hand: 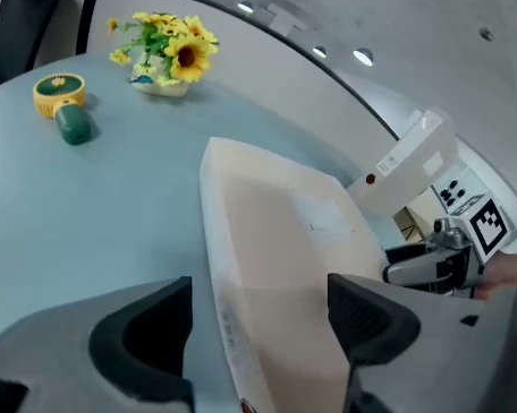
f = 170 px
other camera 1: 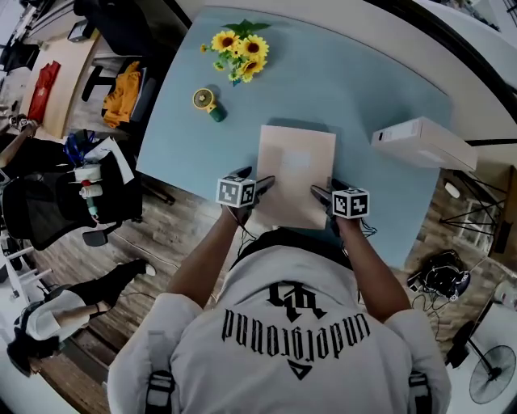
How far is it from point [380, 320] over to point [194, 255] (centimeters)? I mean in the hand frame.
14.5 centimeters.

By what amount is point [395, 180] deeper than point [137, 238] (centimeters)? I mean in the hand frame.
22.8 centimeters.

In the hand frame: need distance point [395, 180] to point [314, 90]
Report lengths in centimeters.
44.7 centimeters.

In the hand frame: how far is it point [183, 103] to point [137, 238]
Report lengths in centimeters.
31.3 centimeters.

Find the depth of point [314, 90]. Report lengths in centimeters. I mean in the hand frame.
54.8 centimeters.

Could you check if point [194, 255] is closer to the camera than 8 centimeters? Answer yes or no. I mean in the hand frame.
No.

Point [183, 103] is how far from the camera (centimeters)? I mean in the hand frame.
31.1 centimeters.

